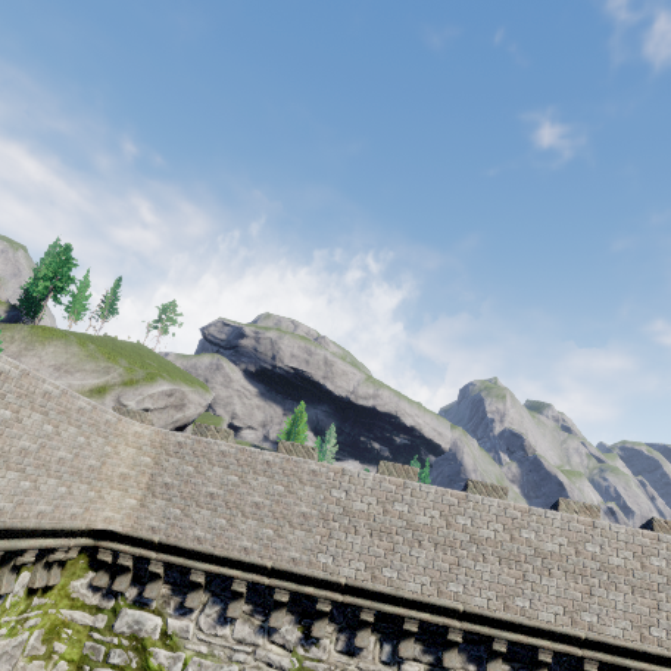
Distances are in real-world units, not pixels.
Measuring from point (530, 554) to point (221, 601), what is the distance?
7291 mm

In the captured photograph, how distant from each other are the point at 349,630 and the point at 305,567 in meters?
1.80

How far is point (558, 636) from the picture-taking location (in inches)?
379

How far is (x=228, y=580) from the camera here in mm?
10677

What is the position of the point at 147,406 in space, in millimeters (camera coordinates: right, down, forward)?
(-19760, 7927, 49618)

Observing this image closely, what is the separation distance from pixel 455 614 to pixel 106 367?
4845cm

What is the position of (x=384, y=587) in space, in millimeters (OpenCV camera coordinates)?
(1123, 5782, 10101)

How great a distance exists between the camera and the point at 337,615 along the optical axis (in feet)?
33.8

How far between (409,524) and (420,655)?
2897 millimetres

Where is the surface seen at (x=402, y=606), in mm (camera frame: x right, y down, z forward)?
(1524, 6217, 10052)

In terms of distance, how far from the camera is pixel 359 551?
10.4 meters

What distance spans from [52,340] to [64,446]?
4637 centimetres

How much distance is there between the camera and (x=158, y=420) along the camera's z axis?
51649mm

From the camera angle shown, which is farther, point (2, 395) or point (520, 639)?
point (520, 639)

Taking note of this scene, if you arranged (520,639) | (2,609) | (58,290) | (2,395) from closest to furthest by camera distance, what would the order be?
1. (2,395)
2. (2,609)
3. (520,639)
4. (58,290)

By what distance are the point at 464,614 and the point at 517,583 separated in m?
1.40

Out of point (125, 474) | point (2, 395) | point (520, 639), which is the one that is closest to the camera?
point (2, 395)

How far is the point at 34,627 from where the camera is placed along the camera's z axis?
9.68 m

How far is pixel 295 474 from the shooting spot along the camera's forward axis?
11.2m

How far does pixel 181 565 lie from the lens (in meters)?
10.5

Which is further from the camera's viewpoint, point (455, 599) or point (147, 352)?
point (147, 352)

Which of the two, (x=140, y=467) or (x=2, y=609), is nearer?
(x=2, y=609)

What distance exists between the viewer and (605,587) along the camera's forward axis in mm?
9986
